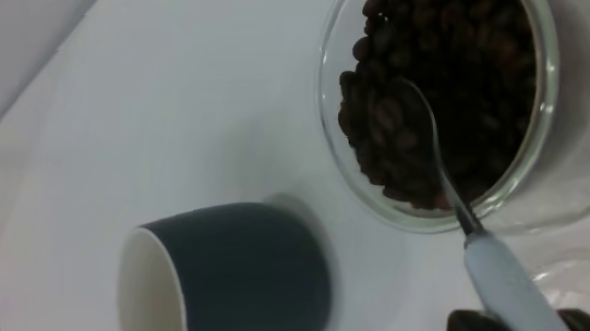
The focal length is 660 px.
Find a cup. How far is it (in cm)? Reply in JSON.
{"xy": [225, 286], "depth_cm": 30.4}
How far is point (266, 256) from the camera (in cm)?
32.2
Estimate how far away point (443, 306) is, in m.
0.287
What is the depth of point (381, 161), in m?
0.215
